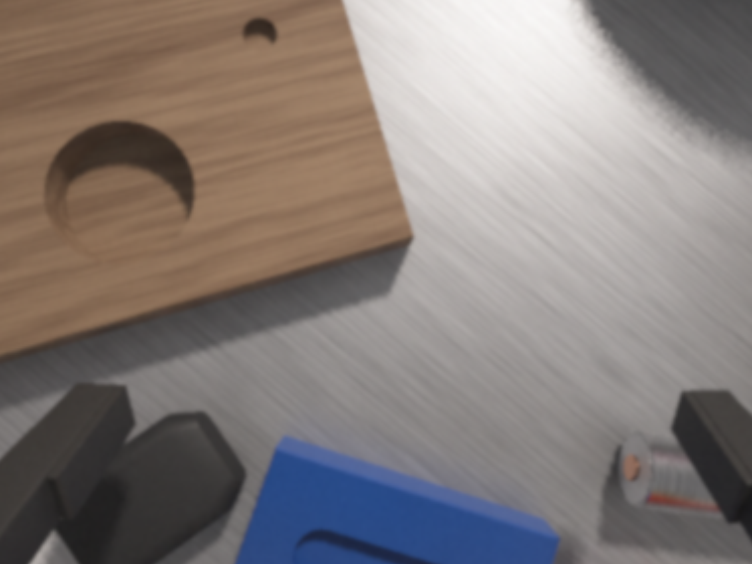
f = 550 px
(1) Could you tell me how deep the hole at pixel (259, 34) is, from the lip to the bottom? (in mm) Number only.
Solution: 3
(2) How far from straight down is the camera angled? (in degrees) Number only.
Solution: 4
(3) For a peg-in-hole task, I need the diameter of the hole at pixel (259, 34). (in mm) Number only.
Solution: 8
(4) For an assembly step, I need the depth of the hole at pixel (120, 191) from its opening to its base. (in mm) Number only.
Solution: 9
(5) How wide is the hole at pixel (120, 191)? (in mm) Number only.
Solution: 34
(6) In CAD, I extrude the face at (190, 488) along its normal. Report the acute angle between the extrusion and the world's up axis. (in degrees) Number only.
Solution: 1
